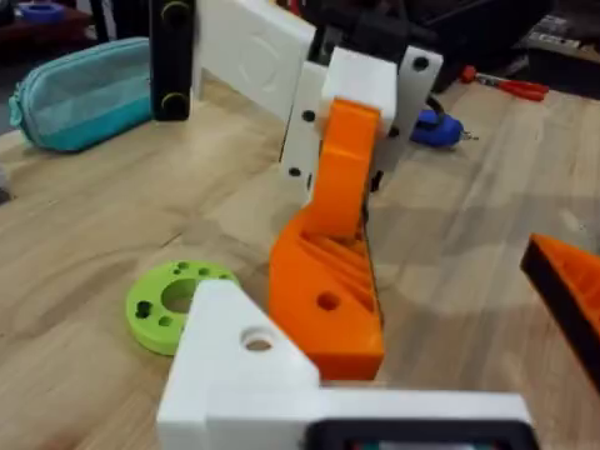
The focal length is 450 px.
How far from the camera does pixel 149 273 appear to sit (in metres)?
0.378

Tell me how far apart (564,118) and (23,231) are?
79.3 cm

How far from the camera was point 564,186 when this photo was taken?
0.569 meters

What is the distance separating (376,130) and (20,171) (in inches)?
19.22

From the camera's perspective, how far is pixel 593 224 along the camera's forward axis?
506 mm

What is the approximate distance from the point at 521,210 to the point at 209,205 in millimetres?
356

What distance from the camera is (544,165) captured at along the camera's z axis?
612 mm

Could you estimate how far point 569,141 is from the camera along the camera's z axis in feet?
2.216

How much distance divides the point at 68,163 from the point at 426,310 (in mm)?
440

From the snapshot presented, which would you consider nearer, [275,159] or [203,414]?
[203,414]

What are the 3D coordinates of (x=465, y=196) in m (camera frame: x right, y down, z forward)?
(0.198, -0.033, 0.536)

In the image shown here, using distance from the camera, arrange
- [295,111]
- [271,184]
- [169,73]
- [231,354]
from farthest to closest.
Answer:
[271,184] → [169,73] → [295,111] → [231,354]

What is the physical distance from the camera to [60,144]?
0.550 metres

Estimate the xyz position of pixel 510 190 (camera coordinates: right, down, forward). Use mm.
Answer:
(261, -43, 555)

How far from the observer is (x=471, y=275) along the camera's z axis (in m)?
0.427

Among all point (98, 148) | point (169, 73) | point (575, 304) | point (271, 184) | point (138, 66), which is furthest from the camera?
point (138, 66)

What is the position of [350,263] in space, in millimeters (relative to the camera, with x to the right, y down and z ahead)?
(19, 14, 171)

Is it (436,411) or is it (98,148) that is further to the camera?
(98,148)

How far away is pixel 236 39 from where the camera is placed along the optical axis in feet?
0.927

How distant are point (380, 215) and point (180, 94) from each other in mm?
253

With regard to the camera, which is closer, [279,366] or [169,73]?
[279,366]

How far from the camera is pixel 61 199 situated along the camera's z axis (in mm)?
487

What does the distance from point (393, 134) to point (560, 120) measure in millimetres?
634
